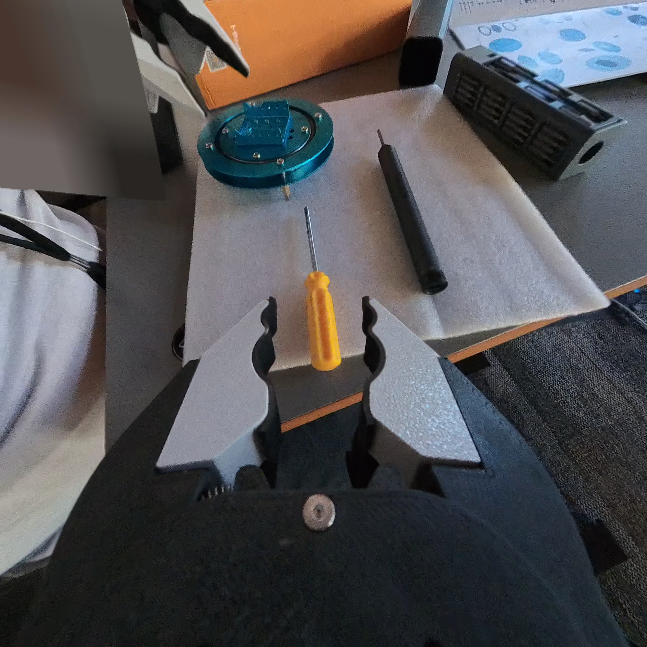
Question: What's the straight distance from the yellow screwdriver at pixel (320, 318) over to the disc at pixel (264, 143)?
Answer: I'd say 16.6 centimeters.

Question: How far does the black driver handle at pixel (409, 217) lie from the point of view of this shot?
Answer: The depth is 20.6 centimeters.

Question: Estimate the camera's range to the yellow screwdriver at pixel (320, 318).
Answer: Approximately 16.7 centimeters.

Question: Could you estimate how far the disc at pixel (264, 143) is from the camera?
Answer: 22.7 centimeters or so.

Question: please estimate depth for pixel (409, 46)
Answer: It's roughly 29.9 centimeters from the lens.

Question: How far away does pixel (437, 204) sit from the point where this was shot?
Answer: It's about 22.9 centimeters away.

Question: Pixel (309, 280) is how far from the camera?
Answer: Pixel (309, 280) sits about 18.6 centimeters away.

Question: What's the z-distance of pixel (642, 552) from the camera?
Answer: Estimated at 64.6 centimeters.

